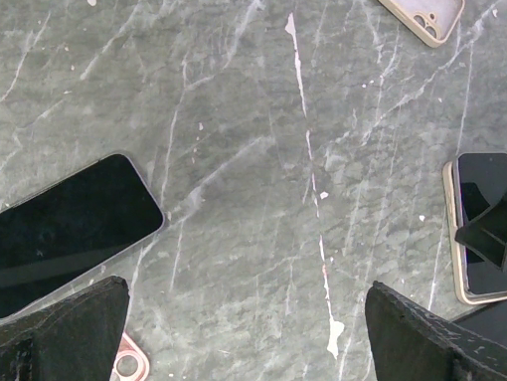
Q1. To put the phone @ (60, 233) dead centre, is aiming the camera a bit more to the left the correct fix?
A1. Yes.

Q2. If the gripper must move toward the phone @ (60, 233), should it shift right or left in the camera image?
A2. Left.

